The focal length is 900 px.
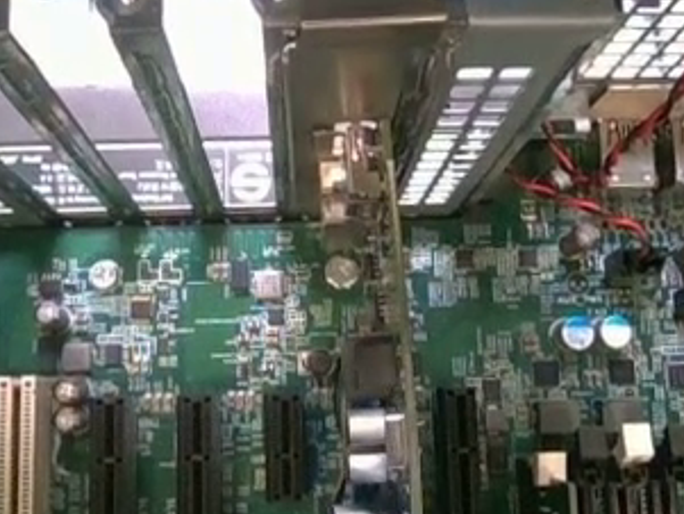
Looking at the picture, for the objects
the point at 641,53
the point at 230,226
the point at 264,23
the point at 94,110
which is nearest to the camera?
the point at 264,23

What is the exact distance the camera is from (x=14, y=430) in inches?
7.89

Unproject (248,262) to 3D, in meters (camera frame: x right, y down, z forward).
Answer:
(-0.023, 0.001, 0.222)

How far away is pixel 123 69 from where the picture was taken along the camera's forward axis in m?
0.132

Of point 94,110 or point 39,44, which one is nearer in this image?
point 39,44

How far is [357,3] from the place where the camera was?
0.118 meters

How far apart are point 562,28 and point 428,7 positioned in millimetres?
18

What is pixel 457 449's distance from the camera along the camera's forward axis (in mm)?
208

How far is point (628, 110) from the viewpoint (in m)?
0.208

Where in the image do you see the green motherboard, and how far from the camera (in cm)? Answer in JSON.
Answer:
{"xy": [148, 317], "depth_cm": 21.8}

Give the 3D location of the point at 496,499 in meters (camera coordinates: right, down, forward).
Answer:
(0.037, 0.058, 0.214)

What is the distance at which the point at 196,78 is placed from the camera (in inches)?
5.43

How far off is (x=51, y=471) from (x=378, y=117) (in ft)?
0.387

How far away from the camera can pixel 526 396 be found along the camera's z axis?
0.719 feet

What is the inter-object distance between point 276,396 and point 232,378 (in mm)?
15

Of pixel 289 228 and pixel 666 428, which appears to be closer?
pixel 666 428

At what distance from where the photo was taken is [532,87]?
141 millimetres
